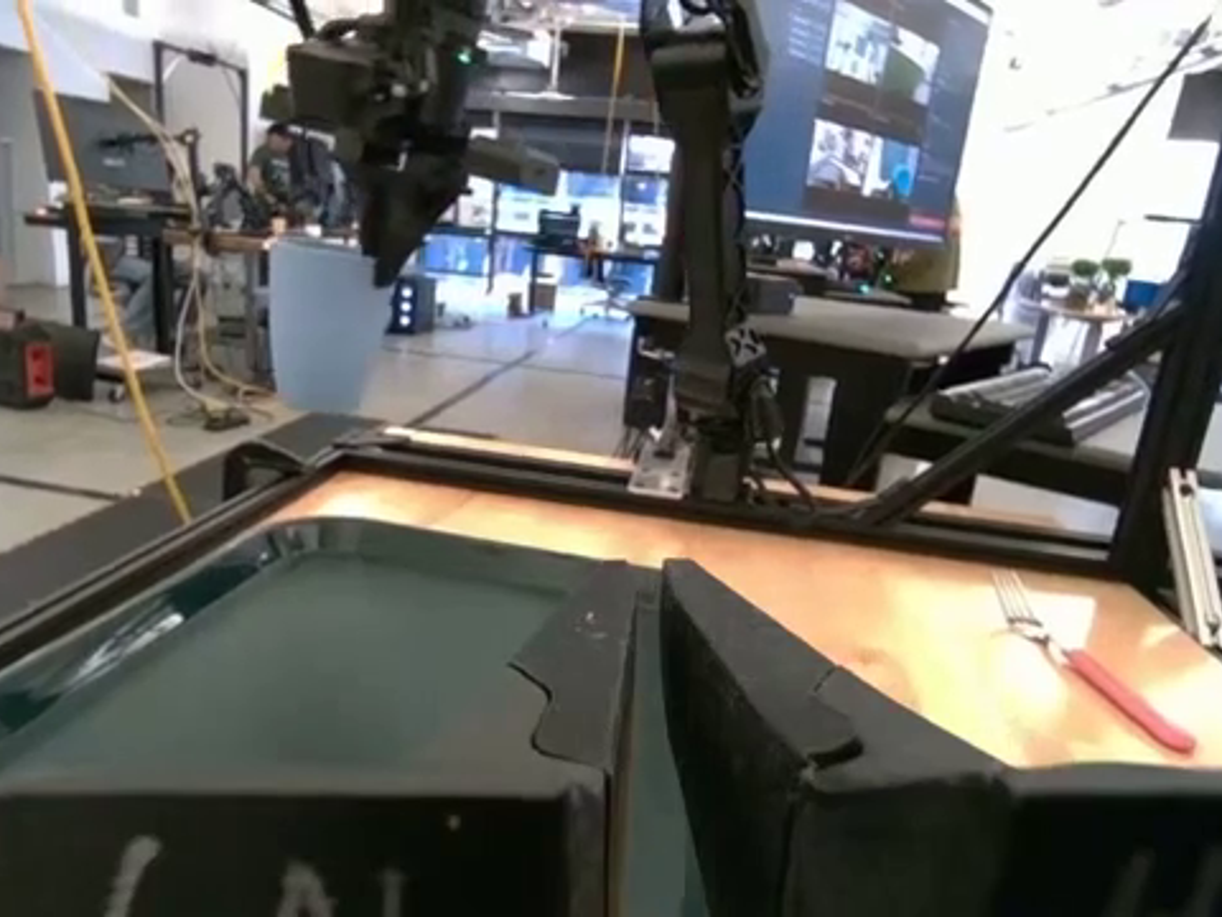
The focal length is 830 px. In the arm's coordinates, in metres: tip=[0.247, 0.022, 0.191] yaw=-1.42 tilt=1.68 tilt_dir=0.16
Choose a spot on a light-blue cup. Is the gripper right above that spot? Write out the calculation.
Light-blue cup: at (327, 306)
Spot straight below the gripper: below the picture
Gap right in the picture ~ -0.159 m
Gap up in the picture ~ 0.401 m
Picture right, in the arm's axes = (cos(yaw), sin(yaw)) = (cos(-1.42), sin(-1.42)) = (0.150, -0.989)
Picture up, in the arm's axes = (-sin(yaw), cos(yaw)) = (0.989, 0.150)
Move = gap right * picture right + gap up * picture up = -0.159 * (0.150, -0.989) + 0.401 * (0.989, 0.150) = (0.373, 0.217) m
Goal = tip + move = (0.247, 0.022) + (0.373, 0.217) = (0.620, 0.239) m
Distance to move = sqrt(0.373**2 + 0.217**2) = 0.432 m
Lined up (within 0.02 m)? 0.432 >= 0.02, so no
